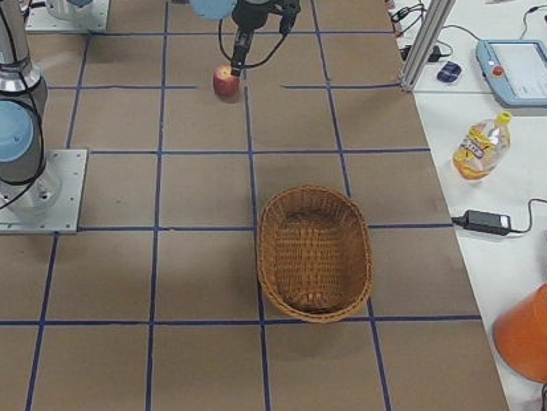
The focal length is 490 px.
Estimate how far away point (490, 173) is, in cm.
134.2
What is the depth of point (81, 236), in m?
1.172
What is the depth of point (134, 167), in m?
1.272
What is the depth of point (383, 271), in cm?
111.9
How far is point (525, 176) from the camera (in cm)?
134.7
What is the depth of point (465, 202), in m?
1.305
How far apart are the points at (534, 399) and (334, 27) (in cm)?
118.9
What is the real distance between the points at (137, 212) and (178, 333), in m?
0.328
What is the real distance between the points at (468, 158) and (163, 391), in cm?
99.8
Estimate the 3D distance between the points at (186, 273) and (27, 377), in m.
0.401
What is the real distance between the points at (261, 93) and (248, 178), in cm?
31.0
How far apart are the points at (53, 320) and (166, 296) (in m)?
0.250
